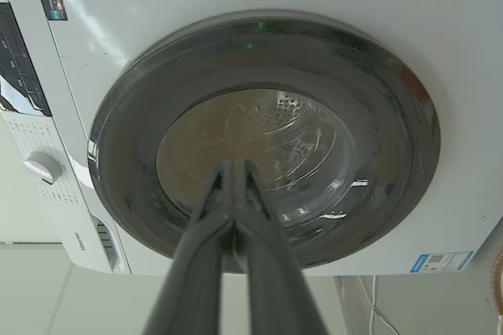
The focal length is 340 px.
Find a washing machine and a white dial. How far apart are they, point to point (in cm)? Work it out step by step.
Washing machine: pixel (364, 48), depth ≈ 36.1 cm
White dial: pixel (39, 162), depth ≈ 52.1 cm
Difference in the image plane ≈ 45.3 cm
Depth difference = 52.1 - 36.1 = 16.0 cm
Total distance = √(difference in the image plane² + depth difference²) = √(45.3² + 16.0²) = 48.0 cm
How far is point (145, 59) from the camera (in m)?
0.369
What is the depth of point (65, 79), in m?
0.440
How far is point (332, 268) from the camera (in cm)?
69.8
